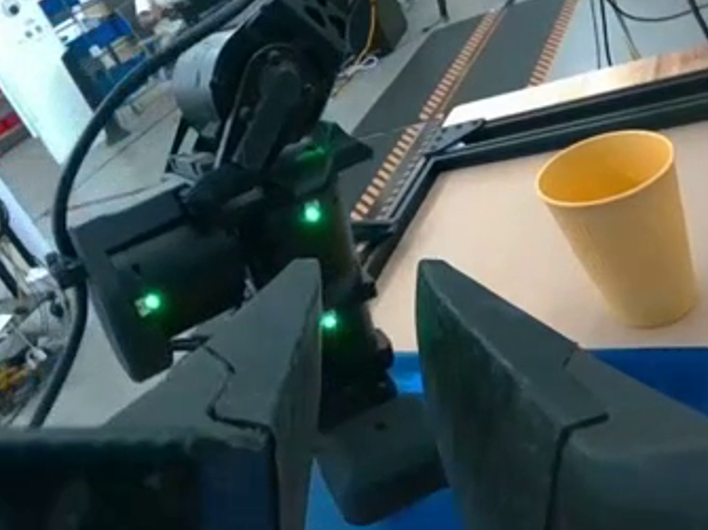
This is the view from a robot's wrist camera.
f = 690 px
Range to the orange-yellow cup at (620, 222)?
roughly 0.398 metres
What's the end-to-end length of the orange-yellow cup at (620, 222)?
roughly 0.124 metres
